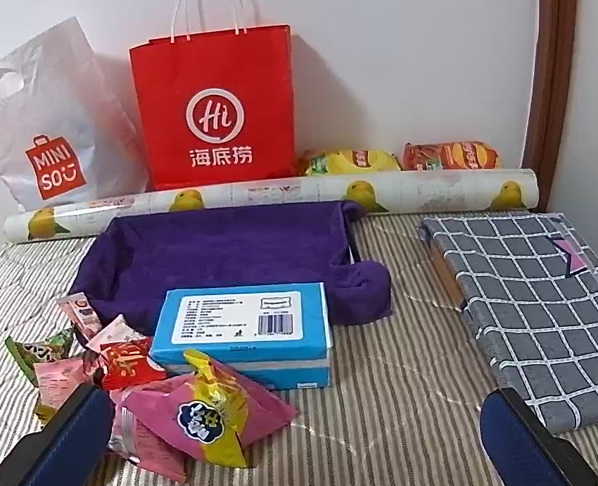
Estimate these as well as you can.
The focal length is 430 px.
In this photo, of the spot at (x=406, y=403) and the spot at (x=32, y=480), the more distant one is the spot at (x=406, y=403).
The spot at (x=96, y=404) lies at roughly 9.6 cm from the camera.
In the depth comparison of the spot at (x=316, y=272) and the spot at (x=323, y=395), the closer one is the spot at (x=323, y=395).
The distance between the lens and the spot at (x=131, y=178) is 65.6 cm.
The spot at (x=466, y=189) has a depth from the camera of 62.7 cm.
